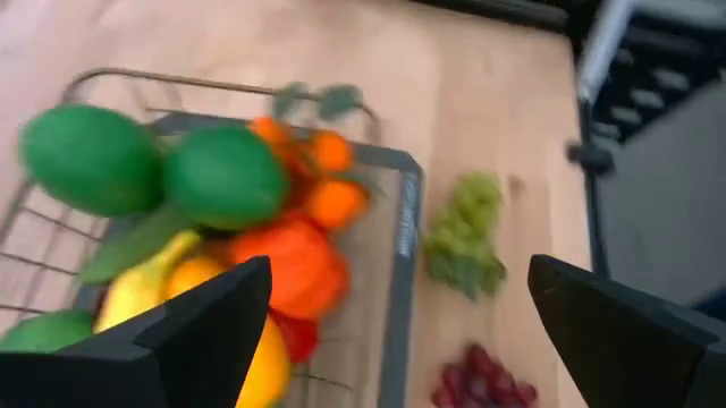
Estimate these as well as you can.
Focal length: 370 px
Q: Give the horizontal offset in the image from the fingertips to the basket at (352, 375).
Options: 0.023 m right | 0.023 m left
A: 0.023 m left
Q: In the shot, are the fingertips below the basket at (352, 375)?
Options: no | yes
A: no
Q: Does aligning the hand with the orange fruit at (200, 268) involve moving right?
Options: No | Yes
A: No
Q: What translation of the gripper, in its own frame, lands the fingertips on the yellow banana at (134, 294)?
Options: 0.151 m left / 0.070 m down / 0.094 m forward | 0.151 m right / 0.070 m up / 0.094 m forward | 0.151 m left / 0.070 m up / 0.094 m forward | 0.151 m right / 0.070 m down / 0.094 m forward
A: 0.151 m left / 0.070 m down / 0.094 m forward
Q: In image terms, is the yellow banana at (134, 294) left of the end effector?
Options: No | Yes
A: Yes
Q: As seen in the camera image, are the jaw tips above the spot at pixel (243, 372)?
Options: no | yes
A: yes
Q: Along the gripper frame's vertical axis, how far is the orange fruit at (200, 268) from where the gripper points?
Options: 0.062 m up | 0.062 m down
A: 0.062 m down
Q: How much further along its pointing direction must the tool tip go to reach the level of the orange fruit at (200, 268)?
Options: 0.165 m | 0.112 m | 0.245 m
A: 0.112 m
